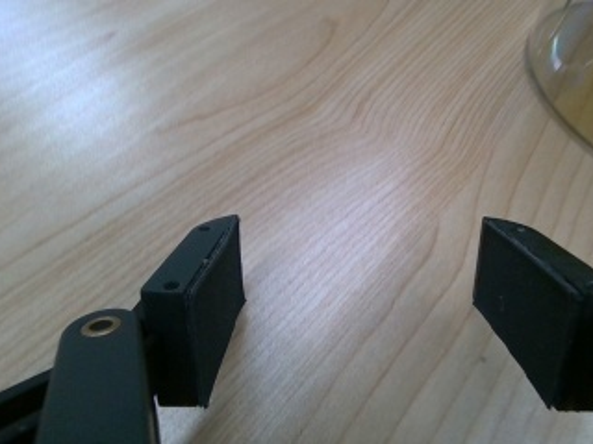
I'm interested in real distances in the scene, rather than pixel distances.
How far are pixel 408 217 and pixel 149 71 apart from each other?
116 mm

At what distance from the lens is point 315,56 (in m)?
0.170

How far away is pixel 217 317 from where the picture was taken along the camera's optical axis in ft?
0.258

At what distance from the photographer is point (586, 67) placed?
17.3cm

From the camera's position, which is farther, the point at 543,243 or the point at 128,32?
the point at 128,32

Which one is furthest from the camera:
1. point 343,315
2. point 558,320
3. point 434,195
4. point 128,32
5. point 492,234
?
point 128,32

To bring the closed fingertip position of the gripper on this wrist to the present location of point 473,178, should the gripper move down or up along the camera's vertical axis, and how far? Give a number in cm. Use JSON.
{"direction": "up", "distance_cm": 2.3}

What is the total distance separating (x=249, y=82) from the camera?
0.160m

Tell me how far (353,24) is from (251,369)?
0.156 metres

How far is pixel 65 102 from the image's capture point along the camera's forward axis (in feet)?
0.496

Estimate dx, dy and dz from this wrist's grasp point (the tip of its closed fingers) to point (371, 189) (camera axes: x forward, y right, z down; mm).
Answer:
(21, 8, -18)

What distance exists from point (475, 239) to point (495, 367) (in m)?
0.039

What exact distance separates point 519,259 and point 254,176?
86mm

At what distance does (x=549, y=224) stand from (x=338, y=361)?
85mm

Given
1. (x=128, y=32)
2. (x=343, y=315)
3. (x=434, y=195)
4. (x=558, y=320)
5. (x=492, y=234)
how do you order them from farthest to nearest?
(x=128, y=32) > (x=434, y=195) > (x=343, y=315) > (x=492, y=234) > (x=558, y=320)

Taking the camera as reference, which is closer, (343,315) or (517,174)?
(343,315)

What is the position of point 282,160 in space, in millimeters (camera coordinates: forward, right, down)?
(140, -5, -21)

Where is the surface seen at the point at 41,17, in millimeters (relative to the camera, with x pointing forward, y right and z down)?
(178, -108, -87)

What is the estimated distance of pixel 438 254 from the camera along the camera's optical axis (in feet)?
0.398

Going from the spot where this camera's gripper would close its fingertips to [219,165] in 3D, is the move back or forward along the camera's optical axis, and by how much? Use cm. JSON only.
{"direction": "forward", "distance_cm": 2.5}

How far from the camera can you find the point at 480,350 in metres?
0.106

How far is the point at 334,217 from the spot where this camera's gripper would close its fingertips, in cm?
1.8

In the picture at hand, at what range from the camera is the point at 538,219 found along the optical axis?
0.423 feet

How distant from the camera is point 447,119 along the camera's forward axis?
0.153m

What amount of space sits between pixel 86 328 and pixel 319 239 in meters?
0.071

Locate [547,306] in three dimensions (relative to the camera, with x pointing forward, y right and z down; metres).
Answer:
(0.068, 0.045, 0.015)

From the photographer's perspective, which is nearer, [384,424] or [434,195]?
[384,424]
